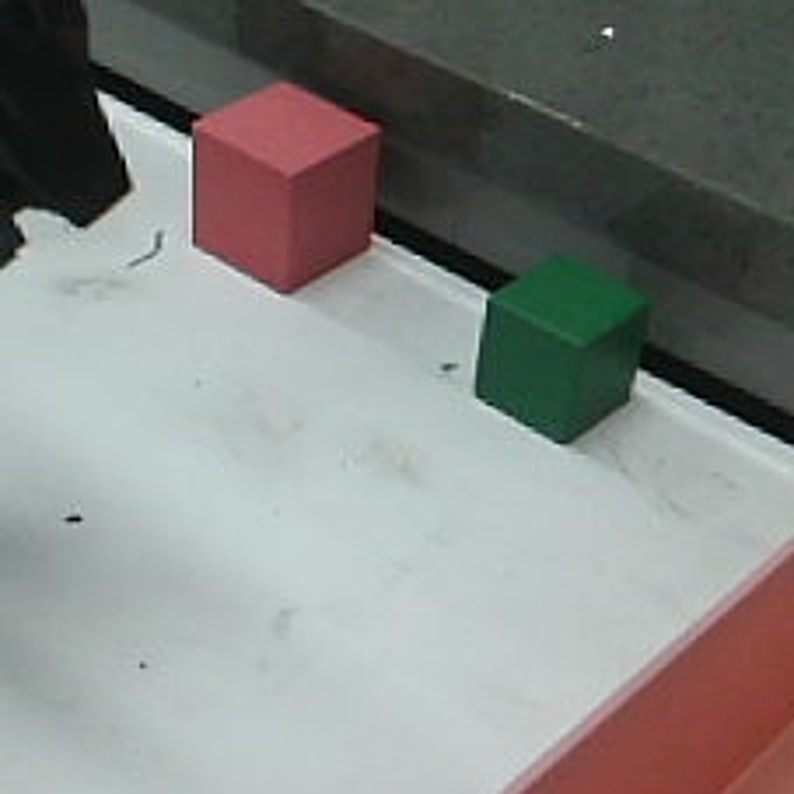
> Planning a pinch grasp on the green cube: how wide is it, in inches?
2.6 inches
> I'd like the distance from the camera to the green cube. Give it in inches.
26.5 inches
